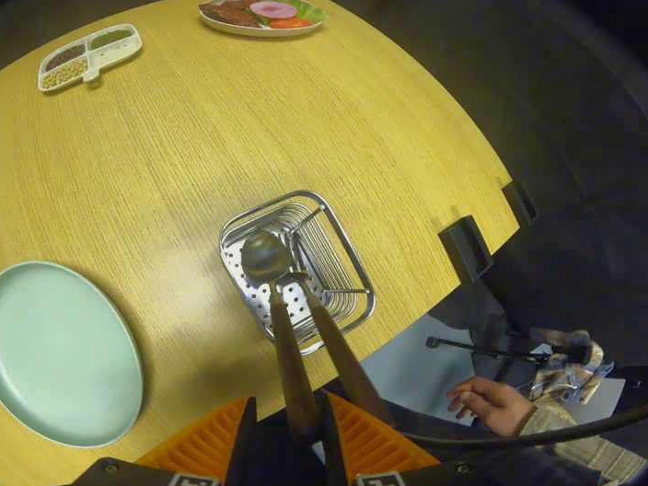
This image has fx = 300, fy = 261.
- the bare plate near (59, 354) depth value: 170 mm.
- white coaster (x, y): Not in frame.
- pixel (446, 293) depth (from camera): 340 mm.
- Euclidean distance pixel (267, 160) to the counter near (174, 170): 97 mm.
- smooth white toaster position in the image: No smooth white toaster in this image.
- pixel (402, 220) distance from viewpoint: 337 mm.
